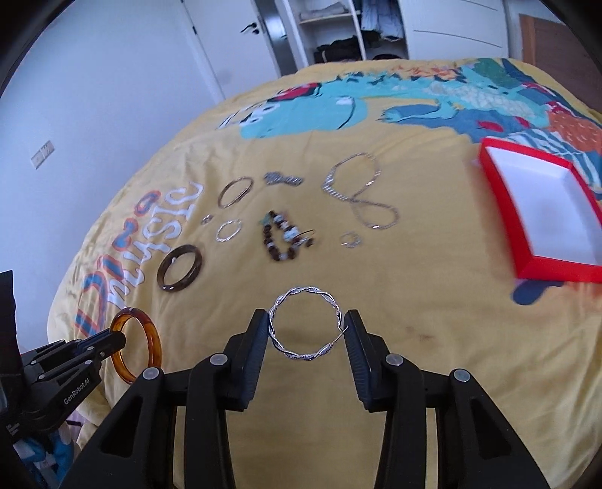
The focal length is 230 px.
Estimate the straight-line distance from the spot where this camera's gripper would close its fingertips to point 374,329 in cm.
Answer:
7.1

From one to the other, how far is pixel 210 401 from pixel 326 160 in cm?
33.4

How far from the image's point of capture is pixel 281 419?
145 millimetres

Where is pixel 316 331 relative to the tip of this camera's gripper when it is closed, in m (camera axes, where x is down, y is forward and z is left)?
(0.025, 0.055, -0.007)

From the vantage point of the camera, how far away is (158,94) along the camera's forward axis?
1.248m

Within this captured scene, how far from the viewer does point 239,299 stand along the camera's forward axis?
22.2 cm

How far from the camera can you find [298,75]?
0.816 m

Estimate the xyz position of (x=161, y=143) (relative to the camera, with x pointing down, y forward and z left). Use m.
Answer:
(-0.903, 1.423, 1.150)

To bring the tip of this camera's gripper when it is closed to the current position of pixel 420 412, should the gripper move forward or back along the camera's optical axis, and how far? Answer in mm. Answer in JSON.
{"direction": "back", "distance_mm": 80}

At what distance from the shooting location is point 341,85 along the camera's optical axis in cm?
56.1

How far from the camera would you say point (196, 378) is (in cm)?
6.1

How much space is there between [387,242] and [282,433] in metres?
0.196

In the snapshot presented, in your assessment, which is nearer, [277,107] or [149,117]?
[277,107]

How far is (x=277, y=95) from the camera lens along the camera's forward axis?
2.176 feet

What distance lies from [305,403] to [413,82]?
0.802 meters

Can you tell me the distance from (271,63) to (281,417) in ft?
6.434

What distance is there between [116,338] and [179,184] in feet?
1.184

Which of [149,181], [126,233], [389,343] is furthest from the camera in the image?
[149,181]

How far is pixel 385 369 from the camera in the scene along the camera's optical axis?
7.2 cm

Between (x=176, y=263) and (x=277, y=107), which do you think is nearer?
(x=176, y=263)

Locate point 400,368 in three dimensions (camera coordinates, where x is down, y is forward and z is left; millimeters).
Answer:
(39, 70, -33)

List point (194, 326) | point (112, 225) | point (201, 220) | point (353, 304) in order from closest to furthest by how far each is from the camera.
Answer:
point (353, 304)
point (194, 326)
point (201, 220)
point (112, 225)

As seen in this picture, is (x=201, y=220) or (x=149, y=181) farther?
(x=149, y=181)

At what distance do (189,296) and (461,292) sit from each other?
279mm

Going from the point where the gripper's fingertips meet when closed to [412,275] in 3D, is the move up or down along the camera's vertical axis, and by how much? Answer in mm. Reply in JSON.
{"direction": "up", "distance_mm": 20}

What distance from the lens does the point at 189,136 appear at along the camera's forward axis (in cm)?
65.9

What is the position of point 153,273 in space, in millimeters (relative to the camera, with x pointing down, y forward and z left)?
(23, 278, 218)
